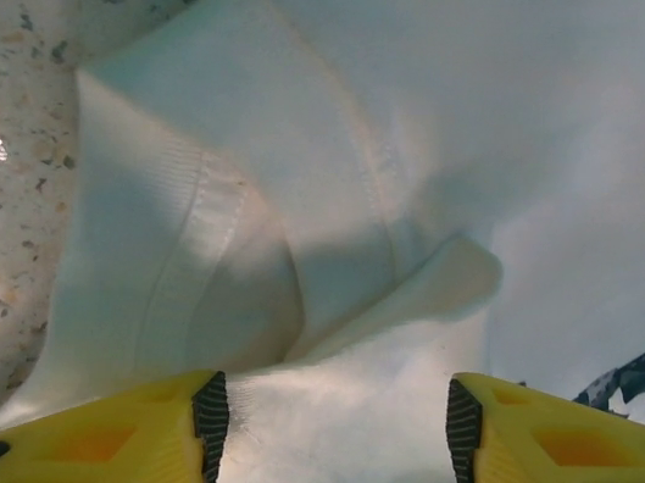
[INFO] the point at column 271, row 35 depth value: 76 millimetres
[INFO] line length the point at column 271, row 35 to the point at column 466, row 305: 74 millimetres
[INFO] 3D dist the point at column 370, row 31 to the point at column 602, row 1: 51 millimetres
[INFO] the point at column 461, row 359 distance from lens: 142 millimetres
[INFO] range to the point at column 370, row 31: 81 millimetres
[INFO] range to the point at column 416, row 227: 113 millimetres
